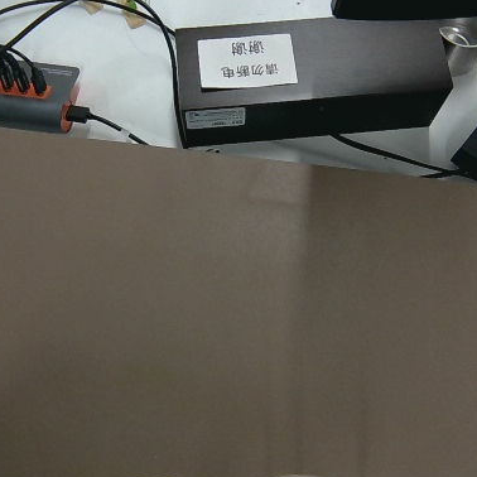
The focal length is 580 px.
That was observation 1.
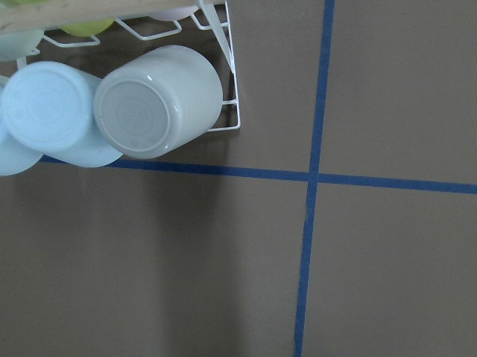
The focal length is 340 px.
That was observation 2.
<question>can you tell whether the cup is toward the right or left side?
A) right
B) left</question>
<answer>B)</answer>
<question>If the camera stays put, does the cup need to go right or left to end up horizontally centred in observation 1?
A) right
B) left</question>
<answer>B)</answer>
